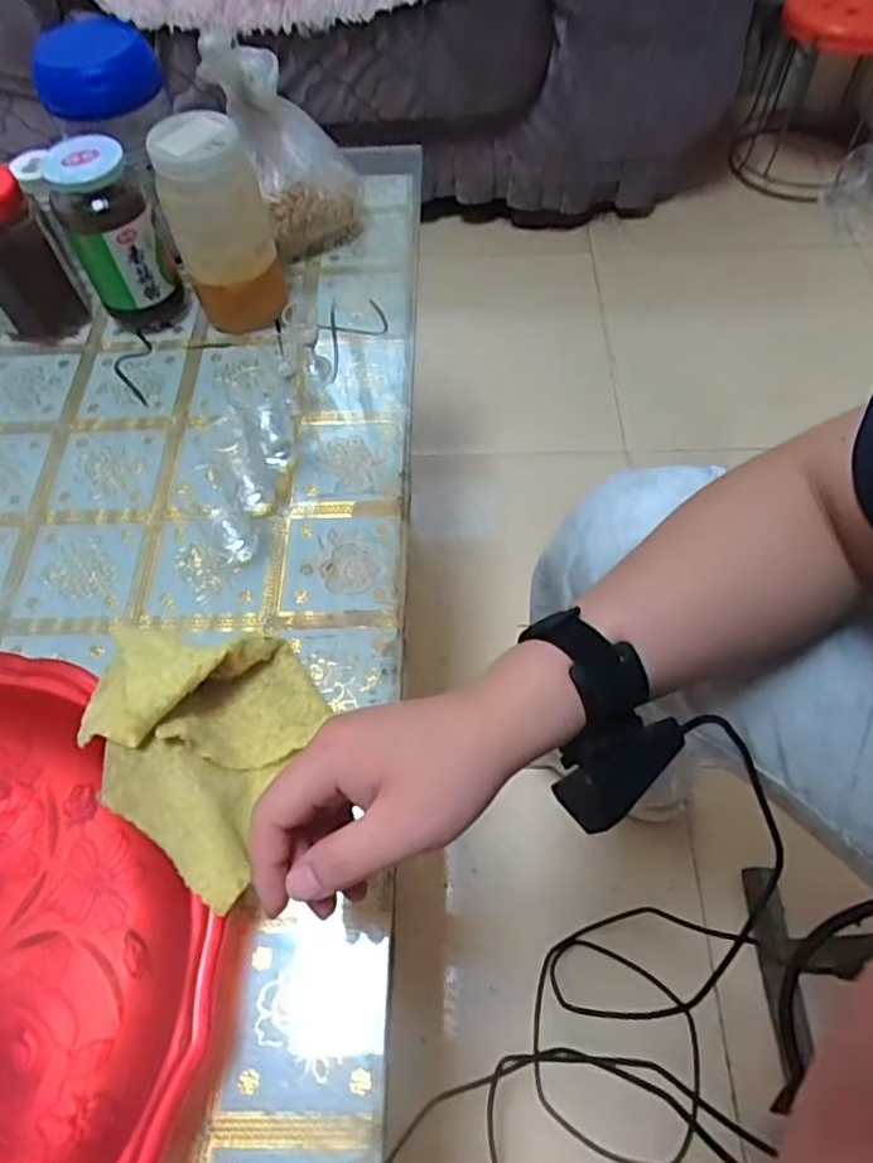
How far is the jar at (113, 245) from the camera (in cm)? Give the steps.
Endpoints: (66, 140), (162, 329)
Real span ~ 19.1 cm
Span in the image = sqrt((162 - 66)**2 + (329 - 140)**2) = 212 px
Focal length ~ 710 px
Depth = focal length * real span / span in the image = 710 * 19.1 / 212 = 64.0 cm
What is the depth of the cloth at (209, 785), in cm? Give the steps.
Endpoints: (288, 643), (177, 872)
Real span ~ 15.7 cm
Span in the image = sqrt((288 - 177)**2 + (872 - 643)**2) = 254 px
Depth = focal length * real span / span in the image = 710 * 15.7 / 254 = 43.9 cm
